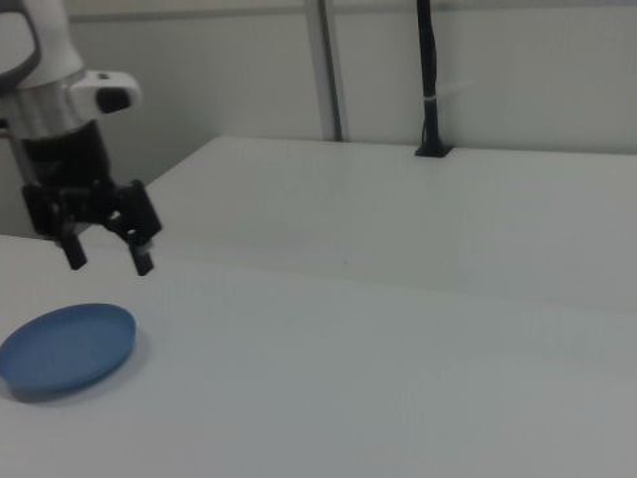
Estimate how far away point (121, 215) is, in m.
0.839
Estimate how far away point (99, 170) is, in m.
0.807
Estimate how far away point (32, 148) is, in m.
0.778
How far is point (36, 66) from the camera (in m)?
0.726
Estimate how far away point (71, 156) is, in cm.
78.2
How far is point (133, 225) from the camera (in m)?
0.819
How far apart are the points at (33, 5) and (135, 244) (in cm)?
24.6
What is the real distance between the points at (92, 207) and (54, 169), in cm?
5.5
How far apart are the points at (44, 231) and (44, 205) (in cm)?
2.9
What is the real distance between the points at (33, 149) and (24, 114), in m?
0.040
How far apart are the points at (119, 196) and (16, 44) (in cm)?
17.4
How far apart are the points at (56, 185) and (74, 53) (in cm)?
12.8
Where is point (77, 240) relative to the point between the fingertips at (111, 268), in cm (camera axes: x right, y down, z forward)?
-4.1, -3.2, 0.8
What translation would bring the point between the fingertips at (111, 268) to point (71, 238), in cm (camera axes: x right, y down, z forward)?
-4.4, -3.4, 0.1
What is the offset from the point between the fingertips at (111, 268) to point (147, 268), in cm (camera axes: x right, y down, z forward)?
4.8, 0.2, -3.1
